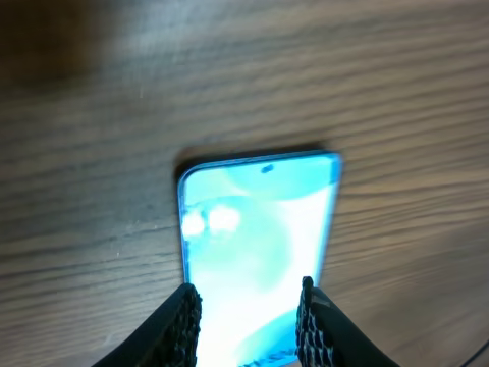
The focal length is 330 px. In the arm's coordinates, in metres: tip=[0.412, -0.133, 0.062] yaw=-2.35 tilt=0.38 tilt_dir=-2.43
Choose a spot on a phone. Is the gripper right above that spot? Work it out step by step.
Phone: at (256, 202)
Going straight down, the gripper lands at: (201, 202)
Gap right in the image ≈ 0.025 m
Gap up in the image ≈ -0.006 m
Image right, in the arm's axes = (cos(yaw), sin(yaw)) = (cos(-2.35), sin(-2.35)) = (-0.703, -0.711)
Image up, in the arm's axes = (-sin(yaw), cos(yaw)) = (0.711, -0.703)
Move = gap right × image right + gap up × image up = 0.025 × (-0.703, -0.711) + (-0.006) × (0.711, -0.703) = (-0.022, -0.014) m
New position = tip + move = (0.412, -0.133) + (-0.022, -0.014) = (0.390, -0.147) m
Length of the move = √((-0.022)² + (-0.014)²) = 0.026 m
Lined up (within 0.02 m)? 0.026 ≥ 0.02, so no
